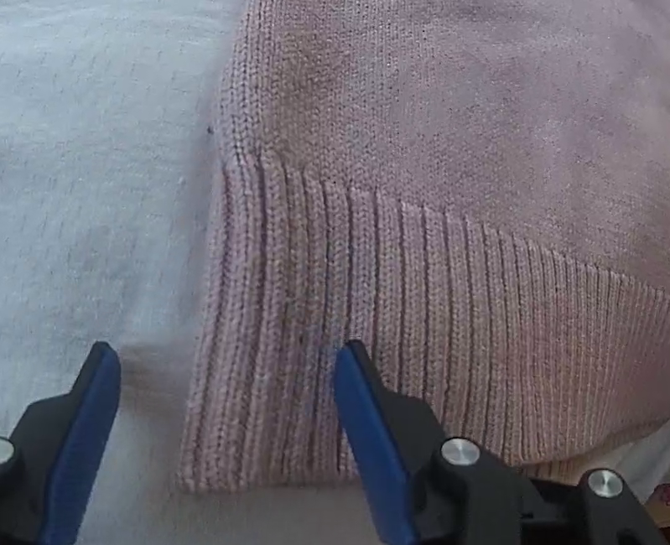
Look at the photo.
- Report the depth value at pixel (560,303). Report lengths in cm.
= 17.9
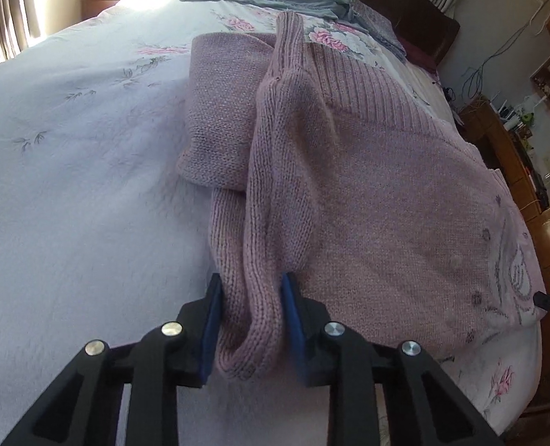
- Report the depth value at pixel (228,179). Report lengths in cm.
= 13.1
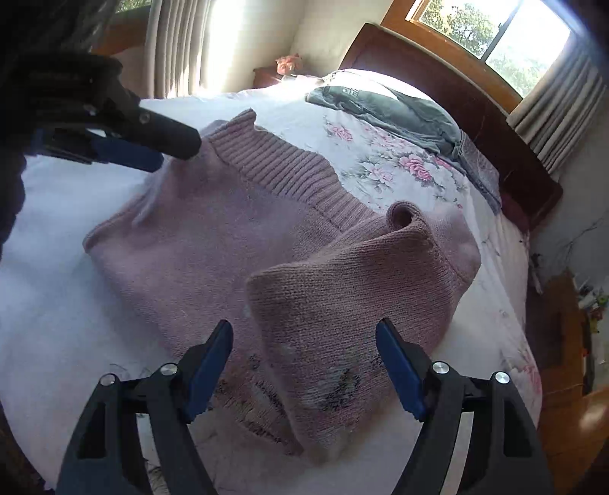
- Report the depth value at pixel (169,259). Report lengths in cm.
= 18.9
